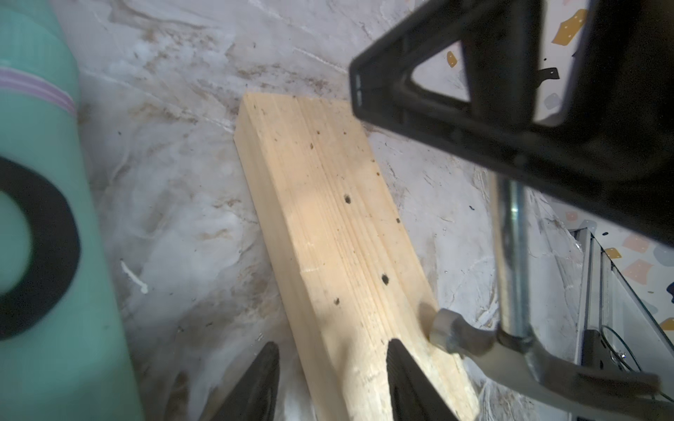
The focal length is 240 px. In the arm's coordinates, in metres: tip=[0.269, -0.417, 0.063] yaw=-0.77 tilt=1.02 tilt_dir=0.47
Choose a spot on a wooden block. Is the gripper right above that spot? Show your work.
Wooden block: pixel (356, 295)
Spot straight below the gripper: (321, 352)
Offset right in the image: about 0.017 m
Offset up in the image: about 0.024 m
Image right, in the arm's axes = (cos(yaw), sin(yaw)) = (cos(-0.77), sin(-0.77)) = (0.718, -0.696)
Image up, in the arm's axes = (-sin(yaw), cos(yaw)) = (0.696, 0.718)
Move = offset right * image right + offset up * image up = 0.017 * (0.718, -0.696) + 0.024 * (0.696, 0.718) = (0.029, 0.005) m
New position = tip + move = (0.269, -0.417) + (0.029, 0.005) = (0.298, -0.412) m
Distance to move = sqrt(0.029^2 + 0.005^2) = 0.029 m
Lined up (within 0.02 m)? 0.029 >= 0.02, so no
